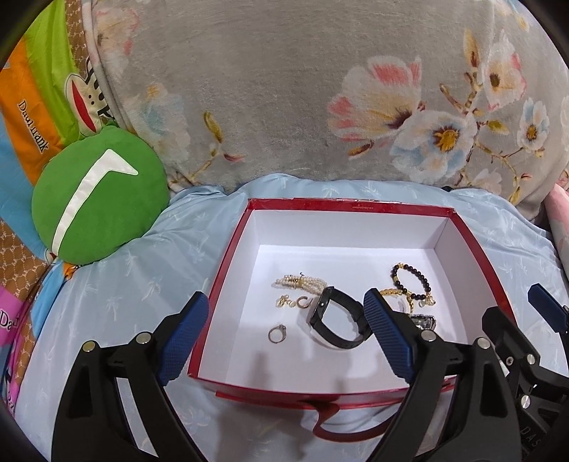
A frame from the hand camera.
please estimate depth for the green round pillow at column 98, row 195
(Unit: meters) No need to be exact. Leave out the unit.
0.32

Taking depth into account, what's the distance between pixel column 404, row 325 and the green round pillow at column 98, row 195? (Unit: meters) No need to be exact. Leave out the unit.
0.51

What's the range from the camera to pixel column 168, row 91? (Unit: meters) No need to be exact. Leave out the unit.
0.31

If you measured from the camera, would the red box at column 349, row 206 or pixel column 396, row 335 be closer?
pixel column 396, row 335

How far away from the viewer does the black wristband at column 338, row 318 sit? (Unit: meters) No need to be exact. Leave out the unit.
0.25

